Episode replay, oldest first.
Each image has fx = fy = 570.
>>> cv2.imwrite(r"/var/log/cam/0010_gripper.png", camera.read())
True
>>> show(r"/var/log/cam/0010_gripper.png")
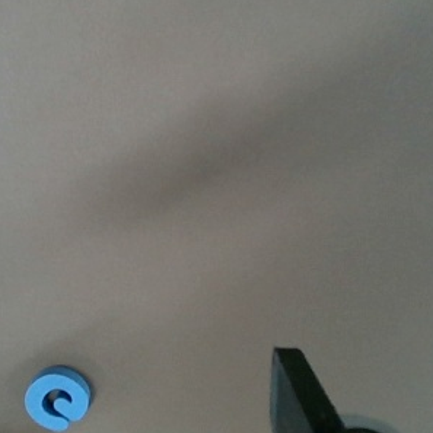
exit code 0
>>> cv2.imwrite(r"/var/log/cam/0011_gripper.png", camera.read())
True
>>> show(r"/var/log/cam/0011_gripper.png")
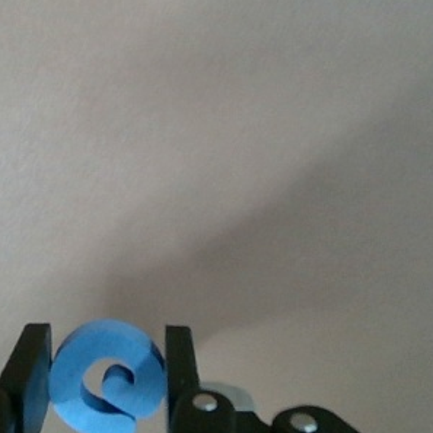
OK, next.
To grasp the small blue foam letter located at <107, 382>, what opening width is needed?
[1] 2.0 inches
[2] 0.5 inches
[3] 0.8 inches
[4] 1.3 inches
4
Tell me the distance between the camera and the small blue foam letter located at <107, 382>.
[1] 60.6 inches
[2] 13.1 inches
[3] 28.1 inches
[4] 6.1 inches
4
